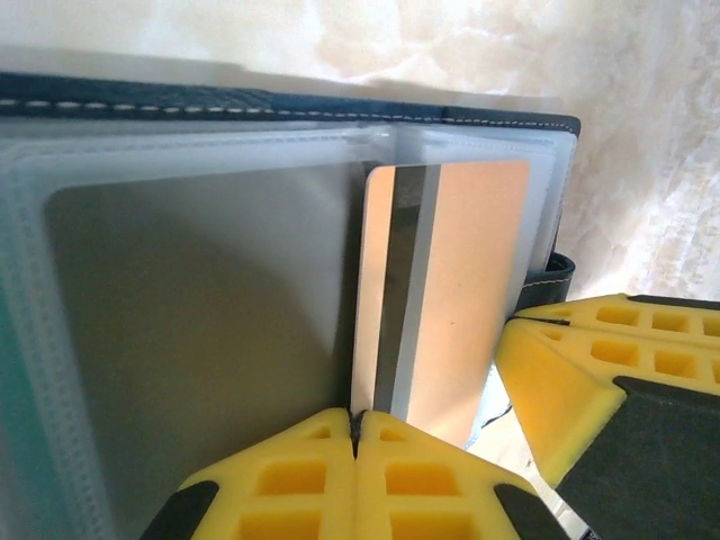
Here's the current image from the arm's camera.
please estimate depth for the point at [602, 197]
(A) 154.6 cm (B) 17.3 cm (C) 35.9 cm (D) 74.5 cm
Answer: (B) 17.3 cm
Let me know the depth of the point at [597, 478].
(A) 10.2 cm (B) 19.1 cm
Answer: (A) 10.2 cm
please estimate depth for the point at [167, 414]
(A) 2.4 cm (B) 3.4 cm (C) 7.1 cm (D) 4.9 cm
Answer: (C) 7.1 cm
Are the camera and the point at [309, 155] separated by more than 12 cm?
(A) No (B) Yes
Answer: (A) No
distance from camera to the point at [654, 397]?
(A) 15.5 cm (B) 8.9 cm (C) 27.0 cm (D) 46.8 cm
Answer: (B) 8.9 cm
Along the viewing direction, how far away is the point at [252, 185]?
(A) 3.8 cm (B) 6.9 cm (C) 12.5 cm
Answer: (B) 6.9 cm
